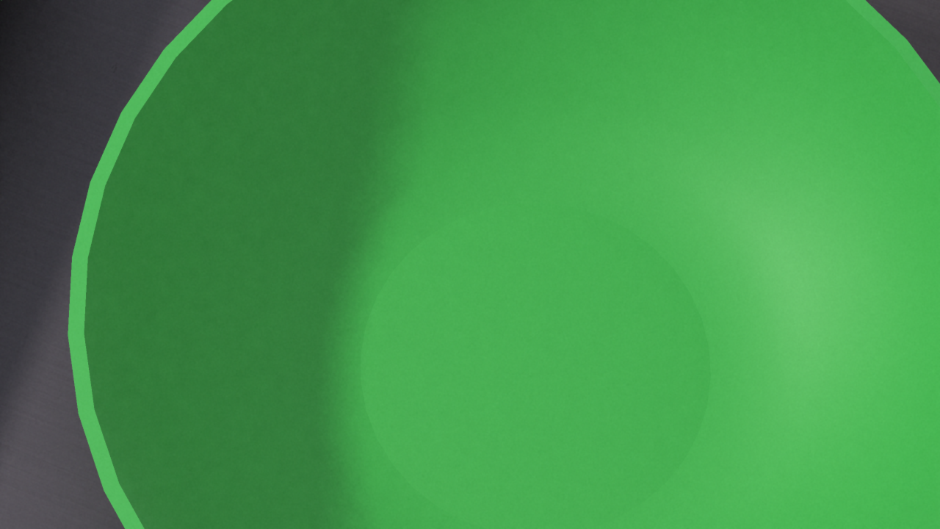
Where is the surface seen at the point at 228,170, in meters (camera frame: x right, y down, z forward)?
(-0.050, -0.019, 0.433)

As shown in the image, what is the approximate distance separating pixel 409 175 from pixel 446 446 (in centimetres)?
6.0

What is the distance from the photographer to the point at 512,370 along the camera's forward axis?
0.440 meters

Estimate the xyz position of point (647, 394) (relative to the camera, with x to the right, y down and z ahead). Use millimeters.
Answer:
(37, 27, 438)

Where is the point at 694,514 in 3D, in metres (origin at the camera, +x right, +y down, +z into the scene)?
(0.045, 0.051, 0.428)

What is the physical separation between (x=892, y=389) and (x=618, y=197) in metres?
0.073

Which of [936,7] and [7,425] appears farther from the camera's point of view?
[936,7]

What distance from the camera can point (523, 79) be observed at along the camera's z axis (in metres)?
0.453

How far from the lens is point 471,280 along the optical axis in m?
0.447

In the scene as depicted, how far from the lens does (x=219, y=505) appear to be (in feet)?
1.343

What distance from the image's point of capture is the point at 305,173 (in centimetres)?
44.4

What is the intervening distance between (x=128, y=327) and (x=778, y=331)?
0.134 metres

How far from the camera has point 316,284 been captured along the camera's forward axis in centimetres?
44.4

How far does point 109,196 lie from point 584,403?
107 mm

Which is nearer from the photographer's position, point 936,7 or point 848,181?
point 848,181

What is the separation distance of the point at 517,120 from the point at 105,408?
0.115 metres

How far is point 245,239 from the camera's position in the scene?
1.432ft

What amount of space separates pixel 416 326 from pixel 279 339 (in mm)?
29

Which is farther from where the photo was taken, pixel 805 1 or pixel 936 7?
pixel 936 7

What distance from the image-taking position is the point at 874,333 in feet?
1.400

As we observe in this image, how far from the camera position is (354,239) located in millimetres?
449
